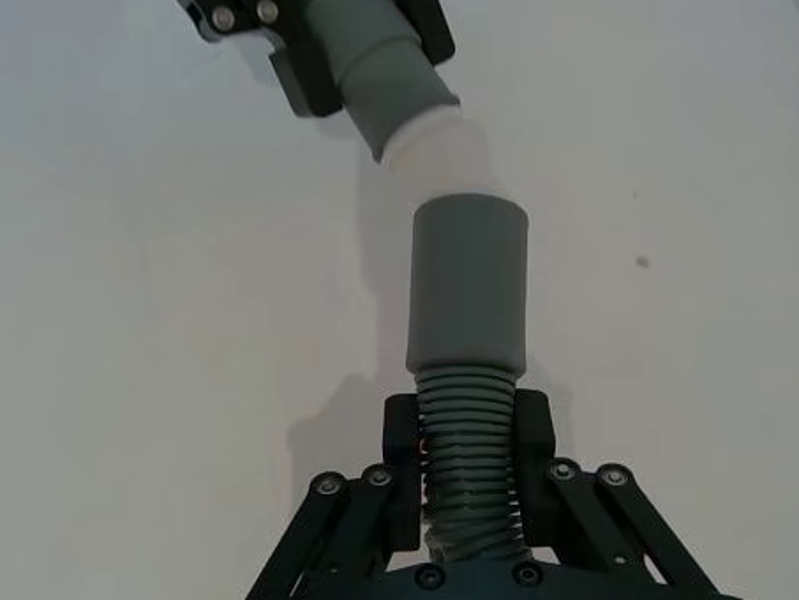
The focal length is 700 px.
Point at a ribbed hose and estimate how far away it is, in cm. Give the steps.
Location: (464, 401)
Opposite edges: (426, 466), (510, 461)
Size in pixels = sqrt((510 - 426)^2 + (466 - 461)^2) = 84 px
Physical size: about 1.9 cm
Depth = focal length * physical size / size in pixels = 700 * 1.9 / 84 = 15.8 cm
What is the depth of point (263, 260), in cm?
24.6
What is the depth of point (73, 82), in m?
0.25
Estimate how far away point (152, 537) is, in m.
0.21
